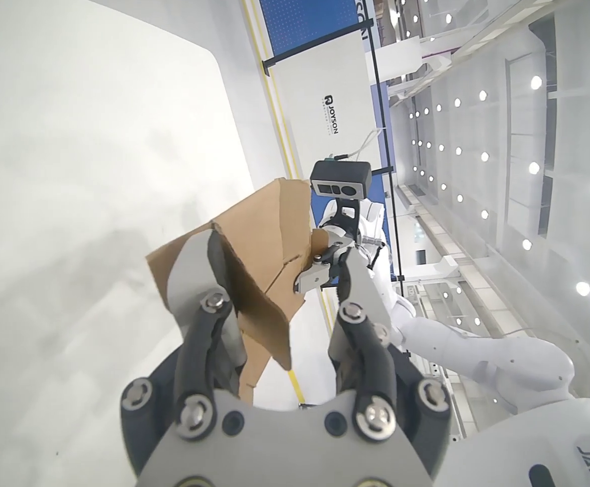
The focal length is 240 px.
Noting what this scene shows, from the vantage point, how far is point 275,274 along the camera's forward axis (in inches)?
8.44

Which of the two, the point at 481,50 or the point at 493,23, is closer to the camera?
the point at 493,23

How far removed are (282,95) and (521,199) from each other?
172.26 inches

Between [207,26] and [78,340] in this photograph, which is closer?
[78,340]

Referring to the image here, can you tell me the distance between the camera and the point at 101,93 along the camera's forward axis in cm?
27.3

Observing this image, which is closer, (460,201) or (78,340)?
(78,340)

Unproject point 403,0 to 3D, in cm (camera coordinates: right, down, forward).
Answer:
(206.2, -459.8, 440.5)

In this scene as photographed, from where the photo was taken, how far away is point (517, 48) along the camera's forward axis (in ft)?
11.53

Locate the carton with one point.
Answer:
(262, 235)

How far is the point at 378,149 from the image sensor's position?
2.78 meters

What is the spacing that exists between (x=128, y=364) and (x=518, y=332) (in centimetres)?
586.7

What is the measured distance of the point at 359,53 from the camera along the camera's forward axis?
2.44 m

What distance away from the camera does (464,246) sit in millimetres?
5663

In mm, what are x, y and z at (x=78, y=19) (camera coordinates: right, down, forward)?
(-250, -261, 247)

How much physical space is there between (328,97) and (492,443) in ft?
9.95

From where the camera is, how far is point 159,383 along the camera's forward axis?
67mm

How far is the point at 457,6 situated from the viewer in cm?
407.1

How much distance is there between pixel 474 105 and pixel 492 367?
610.4 cm
